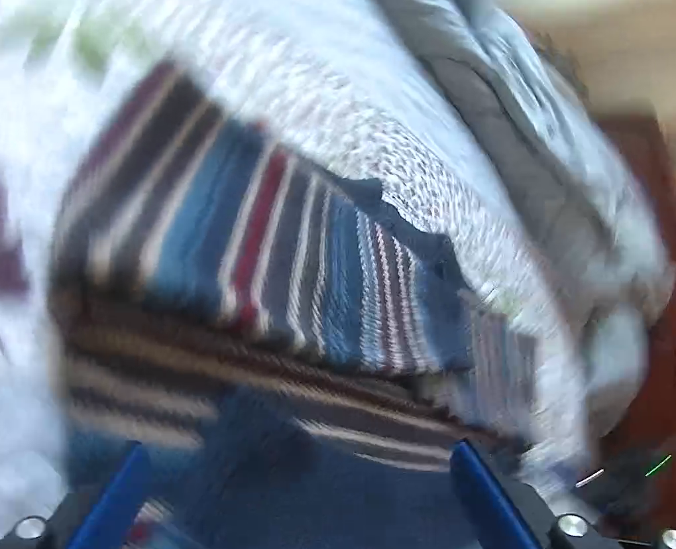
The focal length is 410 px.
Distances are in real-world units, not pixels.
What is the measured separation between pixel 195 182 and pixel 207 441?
0.143 meters

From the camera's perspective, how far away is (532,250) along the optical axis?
0.764m

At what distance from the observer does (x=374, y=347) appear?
0.902 feet

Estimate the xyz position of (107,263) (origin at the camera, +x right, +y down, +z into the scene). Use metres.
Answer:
(-0.102, -0.008, 0.161)

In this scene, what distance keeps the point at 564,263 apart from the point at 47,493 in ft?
2.995

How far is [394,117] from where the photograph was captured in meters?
0.527

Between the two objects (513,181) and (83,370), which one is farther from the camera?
(513,181)

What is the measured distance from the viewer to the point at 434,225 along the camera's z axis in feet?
1.621

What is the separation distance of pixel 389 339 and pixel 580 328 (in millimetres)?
800

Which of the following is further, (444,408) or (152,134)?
(444,408)

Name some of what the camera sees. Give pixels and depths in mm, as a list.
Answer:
- knitted sweater (274, 248): 250 mm

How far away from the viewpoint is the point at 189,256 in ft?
0.651

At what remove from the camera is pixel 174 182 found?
0.689 ft

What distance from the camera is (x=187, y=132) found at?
0.731ft

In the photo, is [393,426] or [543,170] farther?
[543,170]

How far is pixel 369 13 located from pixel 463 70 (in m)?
0.213

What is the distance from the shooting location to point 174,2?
0.293m

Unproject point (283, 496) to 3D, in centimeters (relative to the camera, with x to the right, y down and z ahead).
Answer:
(-2.9, 12.5, 20.3)
